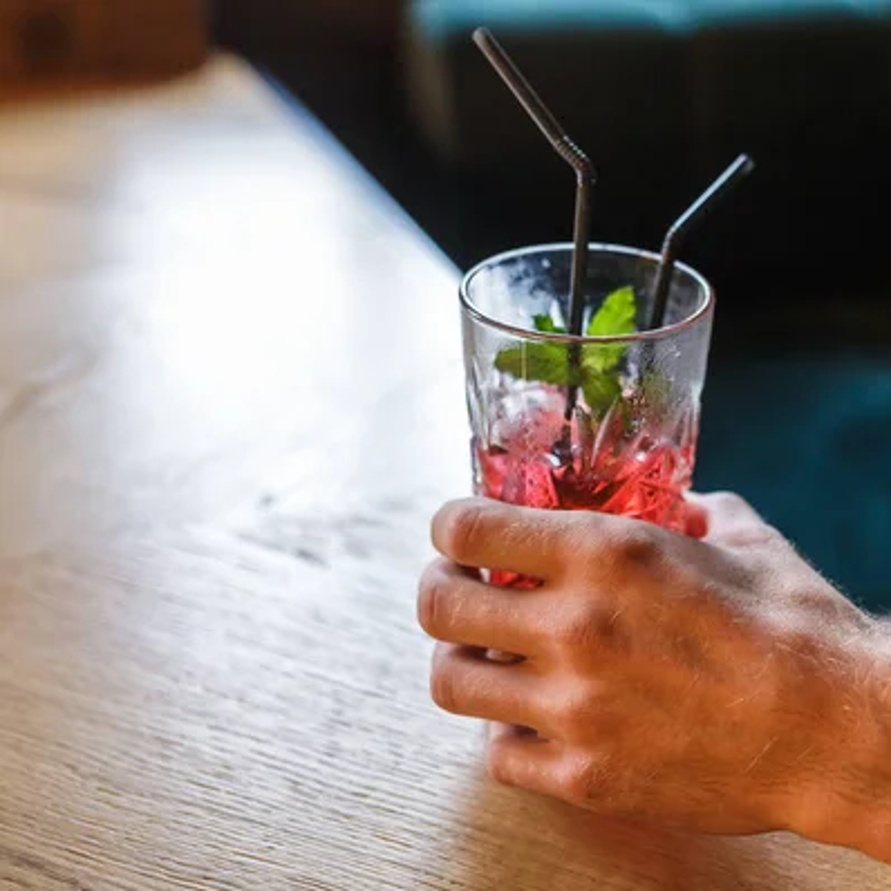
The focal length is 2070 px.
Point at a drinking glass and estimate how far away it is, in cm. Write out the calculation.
Location: (585, 383)
Edges: (538, 247), (634, 518)
Size in the image = sqrt((634 - 538)^2 + (518 - 247)^2) = 288 px
Real size ≈ 9.4 cm
Depth = focal length * real size / size in the image = 2070 * 9.4 / 288 = 67.6 cm
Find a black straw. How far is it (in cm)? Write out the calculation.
Location: (567, 155)
Edges: (486, 30), (576, 361)
Size in the image = sqrt((576 - 486)^2 + (361 - 30)^2) = 343 px
Real size ≈ 11.0 cm
Depth = focal length * real size / size in the image = 2070 * 11.0 / 343 = 66.4 cm
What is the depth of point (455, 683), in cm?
65.6
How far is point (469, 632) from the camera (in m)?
0.652
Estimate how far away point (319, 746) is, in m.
0.663
